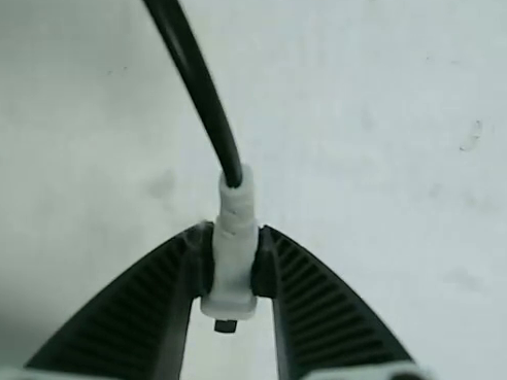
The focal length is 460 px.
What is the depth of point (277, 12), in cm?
17.6
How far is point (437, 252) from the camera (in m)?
0.22
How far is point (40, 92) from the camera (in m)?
0.18
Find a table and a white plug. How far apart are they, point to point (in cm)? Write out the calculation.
Table: at (430, 90), depth: about 18.9 cm
White plug: at (236, 211), depth: about 12.0 cm
Difference in the image plane: about 8.8 cm
Depth difference = 18.9 - 12.0 = 6.9 cm
Distance = sqrt(difference in the image plane^2 + depth difference^2) = sqrt(8.8^2 + 6.9^2) = 11.2 cm
